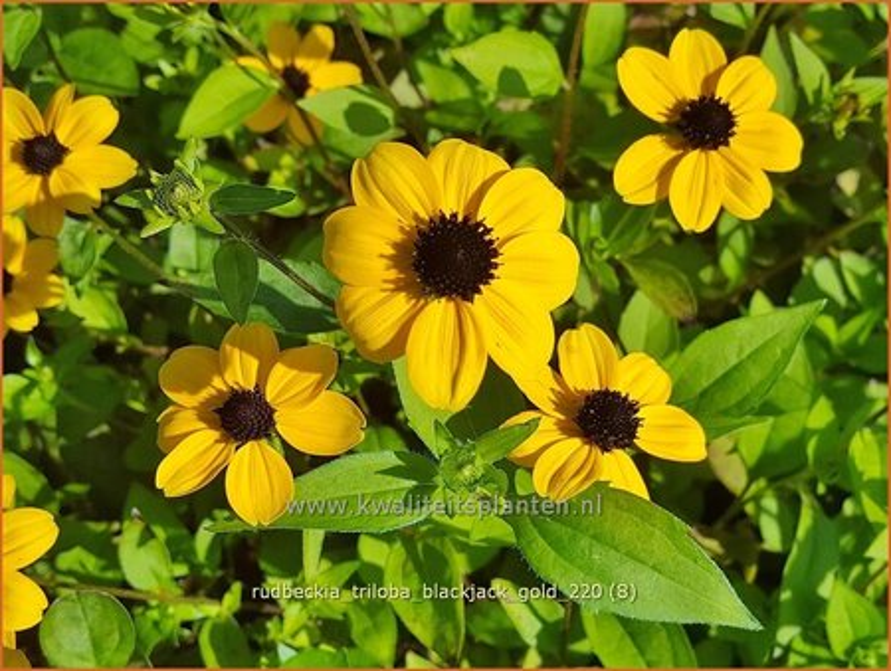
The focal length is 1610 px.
Q1. From this vantage point, how far off is the flower with dark center at (x=703, y=131)?
A1. I'd say 324 mm.

Q2. How far does the green leaf at (x=628, y=561) lie from the point of view of this shot?
A2. The green leaf at (x=628, y=561) sits about 293 mm away.

Q3. the depth at the yellow daisy-like flower at (x=450, y=266)?
A3. Approximately 277 mm.

Q4. Less than 130 mm from the camera: is that where the green stem at (x=274, y=260) is? Reply YES or NO.
A4. NO

Q5. depth from camera for the dark disc floret at (x=454, y=256)
A5. Close to 277 mm.

Q6. how much behind the yellow petal at (x=446, y=355) is the spot at pixel (x=832, y=464)
A6. It's 75 mm farther away.

